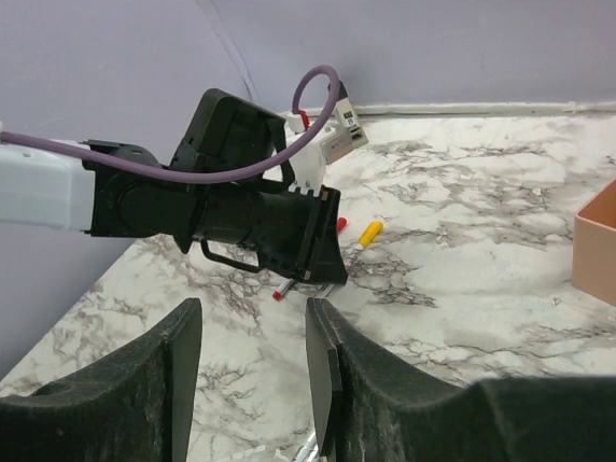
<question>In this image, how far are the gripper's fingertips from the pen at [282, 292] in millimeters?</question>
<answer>372</answer>
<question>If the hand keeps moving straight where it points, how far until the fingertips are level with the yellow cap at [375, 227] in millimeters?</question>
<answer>278</answer>
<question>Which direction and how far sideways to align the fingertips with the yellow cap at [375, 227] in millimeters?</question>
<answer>right 138</answer>
